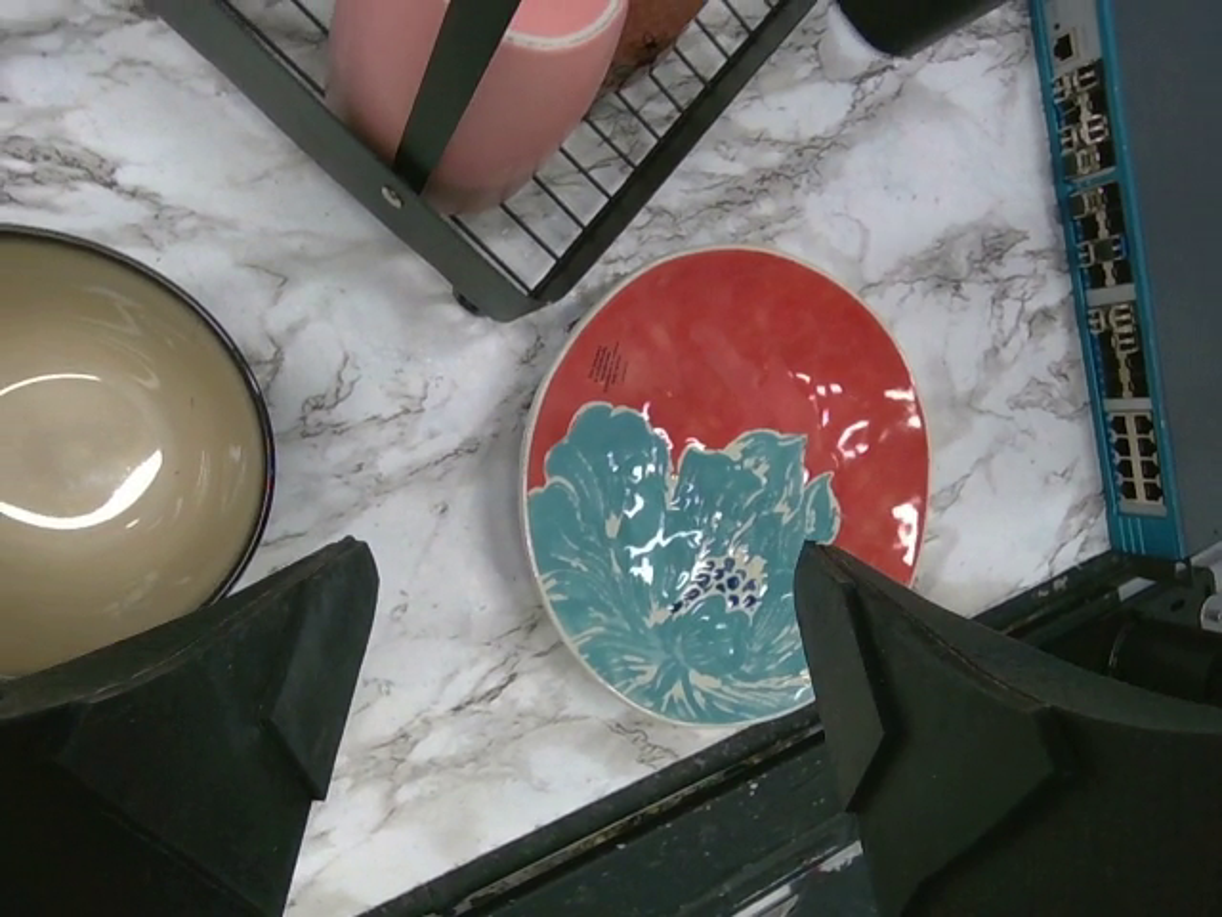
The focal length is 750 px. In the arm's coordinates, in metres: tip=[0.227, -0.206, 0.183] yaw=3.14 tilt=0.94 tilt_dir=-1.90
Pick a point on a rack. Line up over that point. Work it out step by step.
Rack: at (524, 266)
Going straight down, the gripper lands at: (428, 513)
Error right in the picture ≈ 0.039 m
Error up in the picture ≈ 0.104 m
Picture right, in the arm's axes = (cos(yaw), sin(yaw)) = (cos(3.14), sin(3.14)) = (-1.000, 0.002)
Picture up, in the arm's axes = (-sin(yaw), cos(yaw)) = (-0.002, -1.000)
Move = error right * picture right + error up * picture up = 0.039 * (-1.000, 0.002) + 0.104 * (-0.002, -1.000) = (-0.039, -0.104) m
New position = tip + move = (0.227, -0.206) + (-0.039, -0.104) = (0.188, -0.310) m
Distance to move = sqrt((-0.039)^2 + (-0.104)^2) = 0.111 m
Lined up before the move (within 0.02 m)? 0.111 >= 0.02, so no
